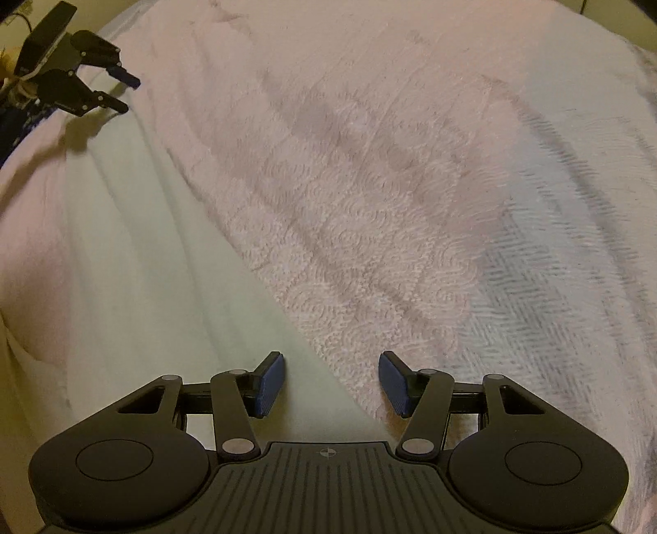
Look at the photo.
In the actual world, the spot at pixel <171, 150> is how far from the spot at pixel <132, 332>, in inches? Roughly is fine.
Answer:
The vector from the spot at pixel <171, 150> to the spot at pixel <132, 332> has a length of 6in.
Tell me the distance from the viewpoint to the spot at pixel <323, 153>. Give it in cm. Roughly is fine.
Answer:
Along the camera's viewing axis, the spot at pixel <323, 153> is 20cm out.
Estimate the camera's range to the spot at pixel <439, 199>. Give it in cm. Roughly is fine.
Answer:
The spot at pixel <439, 199> is at a depth of 18cm.
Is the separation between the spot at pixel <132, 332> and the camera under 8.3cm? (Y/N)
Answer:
N.
